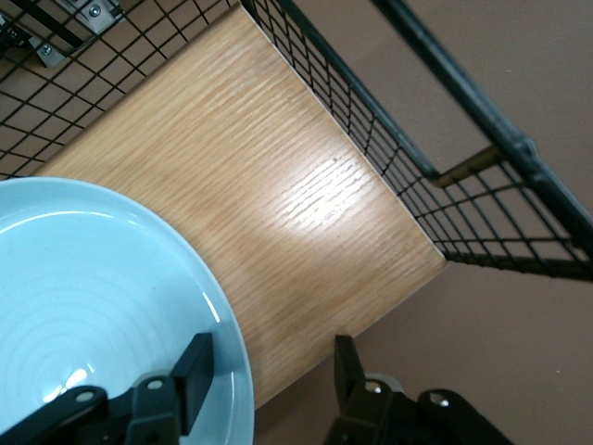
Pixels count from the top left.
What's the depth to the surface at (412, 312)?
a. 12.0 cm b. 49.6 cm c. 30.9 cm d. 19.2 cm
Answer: c.
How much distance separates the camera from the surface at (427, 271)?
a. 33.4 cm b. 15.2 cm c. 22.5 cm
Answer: b.
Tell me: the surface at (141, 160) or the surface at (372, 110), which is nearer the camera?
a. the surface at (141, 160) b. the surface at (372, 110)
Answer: b.
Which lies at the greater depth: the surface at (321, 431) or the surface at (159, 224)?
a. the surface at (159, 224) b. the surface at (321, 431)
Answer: b.
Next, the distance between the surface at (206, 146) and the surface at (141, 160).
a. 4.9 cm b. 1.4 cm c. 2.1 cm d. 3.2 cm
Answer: d.
